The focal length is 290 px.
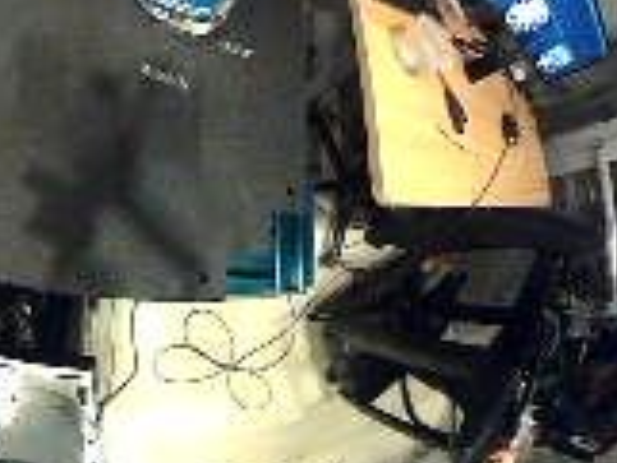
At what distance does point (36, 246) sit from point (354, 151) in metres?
1.39

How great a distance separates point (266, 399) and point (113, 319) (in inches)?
30.44

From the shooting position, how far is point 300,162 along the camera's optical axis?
0.33m

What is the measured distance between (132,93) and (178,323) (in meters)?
1.00

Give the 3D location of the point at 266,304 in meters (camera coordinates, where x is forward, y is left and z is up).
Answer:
(1.248, 0.172, -0.315)

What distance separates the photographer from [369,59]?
0.43 meters

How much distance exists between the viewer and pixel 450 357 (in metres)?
0.72

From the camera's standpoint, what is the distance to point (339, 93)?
55.76 inches

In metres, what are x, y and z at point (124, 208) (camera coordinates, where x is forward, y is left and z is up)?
(0.222, 0.159, 0.012)

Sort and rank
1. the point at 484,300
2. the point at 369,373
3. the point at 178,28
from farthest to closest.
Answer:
the point at 484,300 → the point at 369,373 → the point at 178,28

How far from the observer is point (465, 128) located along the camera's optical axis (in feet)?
2.04

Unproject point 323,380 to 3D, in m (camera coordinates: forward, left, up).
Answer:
(1.483, -0.093, -0.779)

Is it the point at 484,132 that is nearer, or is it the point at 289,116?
the point at 289,116

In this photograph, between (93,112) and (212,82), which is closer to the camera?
(93,112)

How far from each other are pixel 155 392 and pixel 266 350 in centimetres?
48.8

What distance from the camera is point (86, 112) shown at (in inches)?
7.59

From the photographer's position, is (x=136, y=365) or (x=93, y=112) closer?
(x=93, y=112)

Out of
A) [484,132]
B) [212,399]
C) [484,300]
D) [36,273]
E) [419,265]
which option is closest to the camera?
[36,273]

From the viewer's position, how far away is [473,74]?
2.167ft

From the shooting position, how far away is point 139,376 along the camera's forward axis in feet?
3.13

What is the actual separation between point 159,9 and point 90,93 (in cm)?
11.3

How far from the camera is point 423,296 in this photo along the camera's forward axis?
4.992 feet

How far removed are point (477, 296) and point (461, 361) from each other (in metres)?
1.72
